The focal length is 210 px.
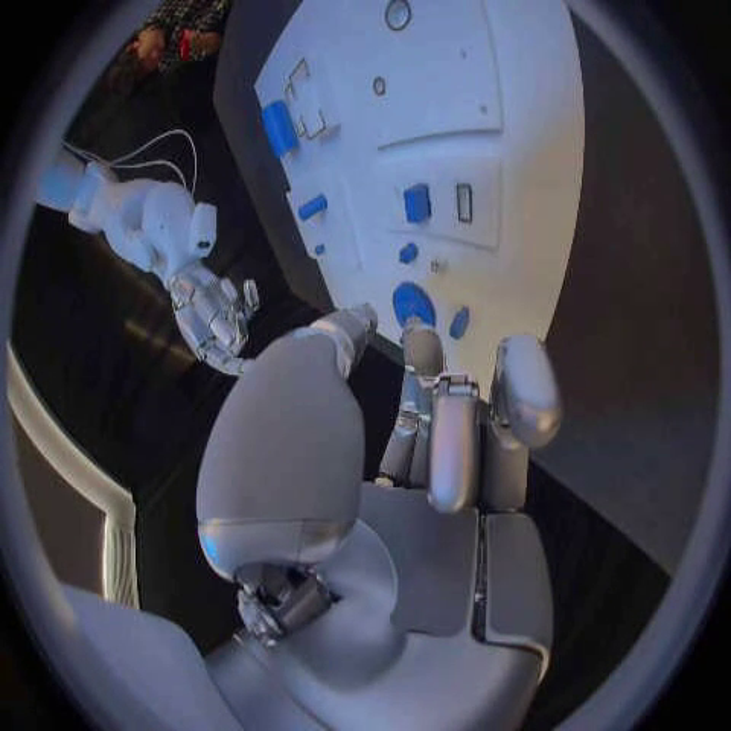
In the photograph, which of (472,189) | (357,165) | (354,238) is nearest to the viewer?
(472,189)

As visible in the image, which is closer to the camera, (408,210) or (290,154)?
(408,210)

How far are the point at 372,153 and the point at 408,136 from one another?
4.9cm

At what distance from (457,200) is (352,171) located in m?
0.122

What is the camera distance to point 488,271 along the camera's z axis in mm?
145

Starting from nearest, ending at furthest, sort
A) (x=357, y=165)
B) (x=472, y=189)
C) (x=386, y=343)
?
(x=472, y=189), (x=357, y=165), (x=386, y=343)

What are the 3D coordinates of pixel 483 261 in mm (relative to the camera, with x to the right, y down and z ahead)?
(94, -66, 143)

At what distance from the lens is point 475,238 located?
5.16 inches

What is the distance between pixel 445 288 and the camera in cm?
19.3

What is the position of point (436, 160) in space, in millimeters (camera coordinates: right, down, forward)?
(51, -120, 118)

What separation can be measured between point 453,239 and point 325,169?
0.175 m

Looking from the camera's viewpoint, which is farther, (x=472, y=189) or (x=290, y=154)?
(x=290, y=154)

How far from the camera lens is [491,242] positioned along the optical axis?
0.408 ft

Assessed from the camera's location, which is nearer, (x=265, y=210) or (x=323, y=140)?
(x=323, y=140)

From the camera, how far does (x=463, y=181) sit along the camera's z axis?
113mm

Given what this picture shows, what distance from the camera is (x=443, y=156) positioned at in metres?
0.113

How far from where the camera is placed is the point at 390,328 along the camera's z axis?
1.067ft

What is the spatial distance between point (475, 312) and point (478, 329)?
1.6 cm

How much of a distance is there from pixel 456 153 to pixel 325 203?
0.569 feet

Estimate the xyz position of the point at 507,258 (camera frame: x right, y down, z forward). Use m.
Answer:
(0.105, -0.063, 0.125)

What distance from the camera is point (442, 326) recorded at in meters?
0.229

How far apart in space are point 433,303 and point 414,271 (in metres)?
0.035

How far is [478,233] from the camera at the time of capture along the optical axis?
0.127 metres
